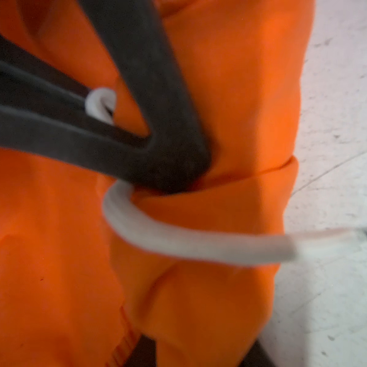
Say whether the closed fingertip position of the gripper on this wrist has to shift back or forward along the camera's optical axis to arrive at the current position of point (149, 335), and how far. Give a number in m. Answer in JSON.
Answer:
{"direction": "back", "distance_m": 0.030}

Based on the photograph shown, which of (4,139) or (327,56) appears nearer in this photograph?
(4,139)

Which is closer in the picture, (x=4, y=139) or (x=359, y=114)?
(x=4, y=139)

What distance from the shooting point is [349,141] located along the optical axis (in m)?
0.071

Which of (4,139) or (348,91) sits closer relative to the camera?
(4,139)

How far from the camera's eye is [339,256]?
0.252ft

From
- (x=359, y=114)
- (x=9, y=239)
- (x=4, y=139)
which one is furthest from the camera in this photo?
(x=9, y=239)

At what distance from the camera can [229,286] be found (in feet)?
0.199

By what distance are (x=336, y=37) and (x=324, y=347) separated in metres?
0.115

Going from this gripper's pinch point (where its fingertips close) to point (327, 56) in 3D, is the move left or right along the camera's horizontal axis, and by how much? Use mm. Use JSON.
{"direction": "right", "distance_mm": 46}

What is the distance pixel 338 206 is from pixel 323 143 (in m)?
0.023

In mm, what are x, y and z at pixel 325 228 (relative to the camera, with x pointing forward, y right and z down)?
(78, 56, 17)

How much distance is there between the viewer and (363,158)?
6.9 centimetres

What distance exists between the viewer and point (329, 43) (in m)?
0.070

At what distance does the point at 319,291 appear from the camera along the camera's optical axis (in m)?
0.082

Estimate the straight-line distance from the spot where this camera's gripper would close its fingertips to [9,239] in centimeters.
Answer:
15.7

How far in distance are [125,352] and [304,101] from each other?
162 millimetres

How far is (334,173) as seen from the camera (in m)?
0.074

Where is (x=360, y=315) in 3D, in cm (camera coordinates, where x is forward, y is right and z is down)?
(7.6, 6.9, 4.8)

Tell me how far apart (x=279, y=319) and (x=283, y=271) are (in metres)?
0.022

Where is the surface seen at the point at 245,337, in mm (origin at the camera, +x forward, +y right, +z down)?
(61, 19, 43)

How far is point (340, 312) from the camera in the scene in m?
0.079

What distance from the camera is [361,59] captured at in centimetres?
6.6

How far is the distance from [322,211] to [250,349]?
2.08 inches

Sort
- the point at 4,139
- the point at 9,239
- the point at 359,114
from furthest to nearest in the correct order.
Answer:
the point at 9,239 > the point at 359,114 > the point at 4,139

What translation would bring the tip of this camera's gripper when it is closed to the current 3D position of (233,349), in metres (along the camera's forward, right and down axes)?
(-0.038, 0.008, -0.005)
